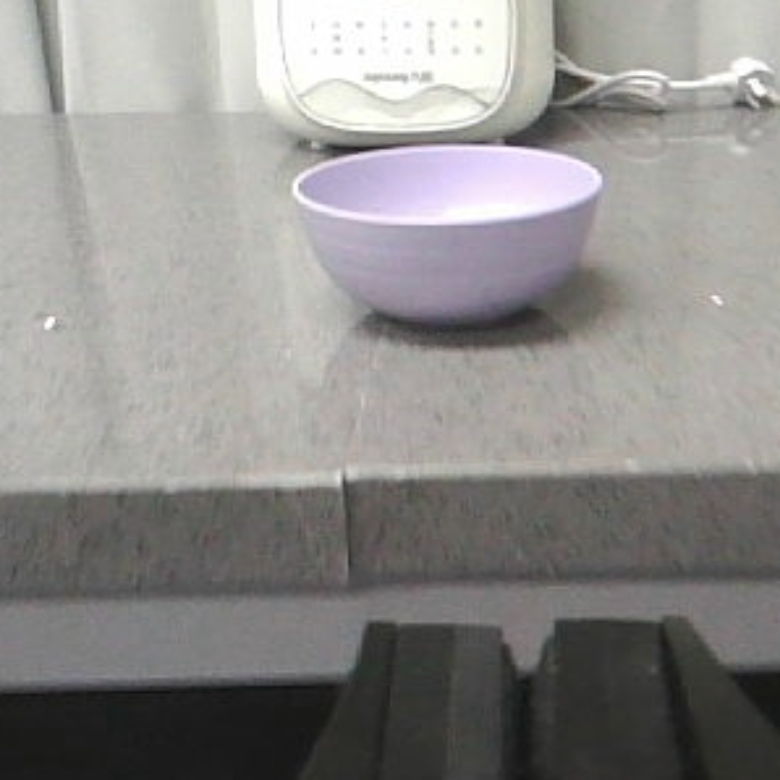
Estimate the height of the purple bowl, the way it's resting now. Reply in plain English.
It's 2.3 inches tall.
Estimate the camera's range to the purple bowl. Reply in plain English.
The camera is 19.8 inches from the purple bowl.
